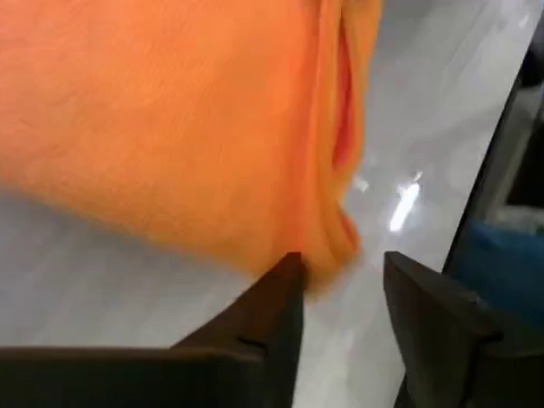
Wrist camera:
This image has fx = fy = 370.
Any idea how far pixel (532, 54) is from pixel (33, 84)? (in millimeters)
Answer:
294 mm
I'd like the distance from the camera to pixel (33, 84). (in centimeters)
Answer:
9.4 cm
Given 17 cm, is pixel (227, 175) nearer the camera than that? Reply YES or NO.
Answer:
YES
